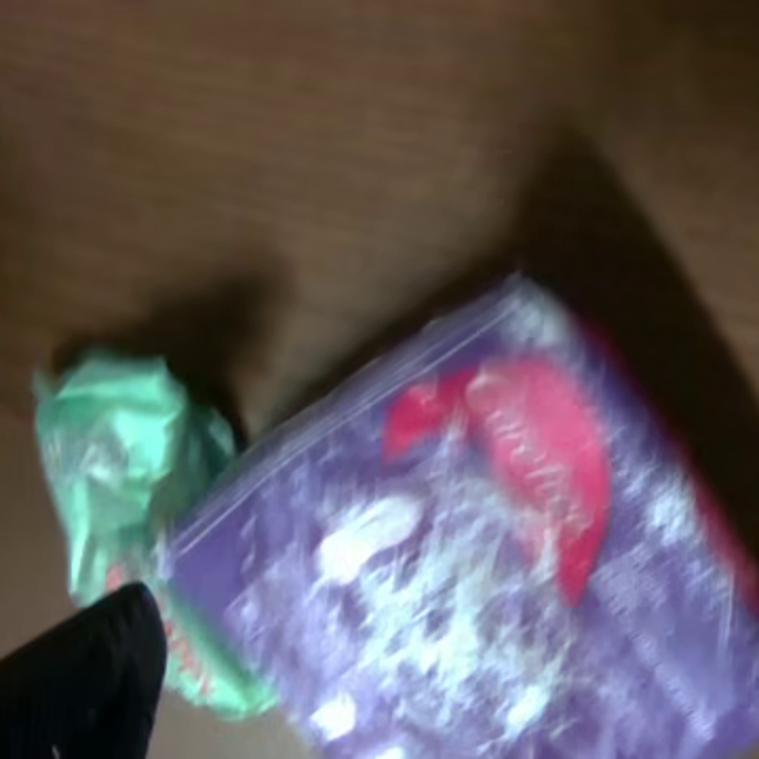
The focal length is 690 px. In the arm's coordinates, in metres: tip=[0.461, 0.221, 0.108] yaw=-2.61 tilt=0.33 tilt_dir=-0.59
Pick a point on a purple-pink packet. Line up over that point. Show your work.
Purple-pink packet: pixel (460, 559)
Spot straight below the gripper: (507, 507)
Gap right in the image ≈ -0.011 m
Gap up in the image ≈ -0.012 m
Image right, in the arm's axes = (cos(yaw), sin(yaw)) = (cos(-2.61), sin(-2.61)) = (-0.862, -0.507)
Image up, in the arm's axes = (-sin(yaw), cos(yaw)) = (0.507, -0.862)
Move = gap right × image right + gap up × image up = -0.011 × (-0.862, -0.507) + (-0.012) × (0.507, -0.862) = (0.003, 0.016) m
Target = tip + move = (0.461, 0.221) + (0.003, 0.016) = (0.464, 0.237) m
Length of the move = √(0.003² + 0.016²) = 0.016 m
Lined up already (within 0.02 m)? 0.016 < 0.02, so yes
